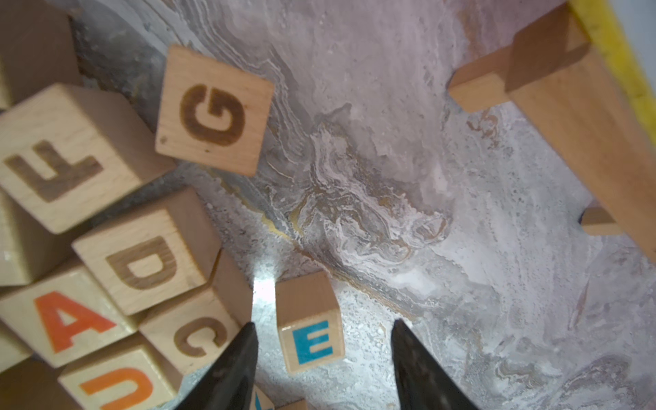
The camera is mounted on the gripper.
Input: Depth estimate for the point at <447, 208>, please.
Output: 14.0 cm
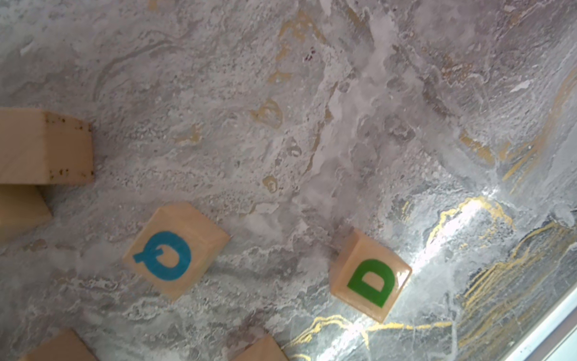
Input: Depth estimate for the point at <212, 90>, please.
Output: 18.0 cm
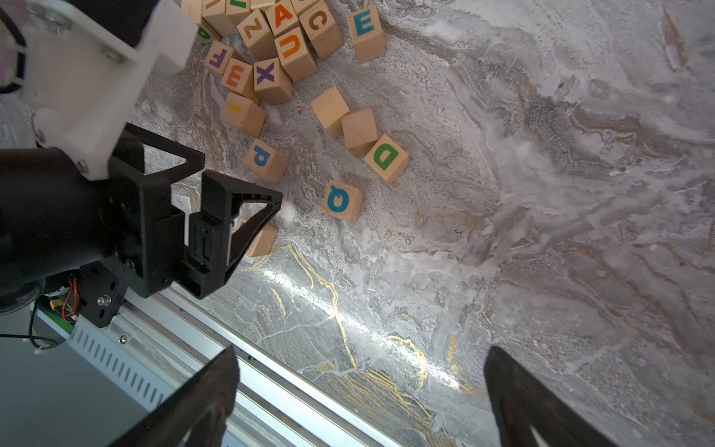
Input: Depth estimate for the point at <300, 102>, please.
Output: 27.9 cm
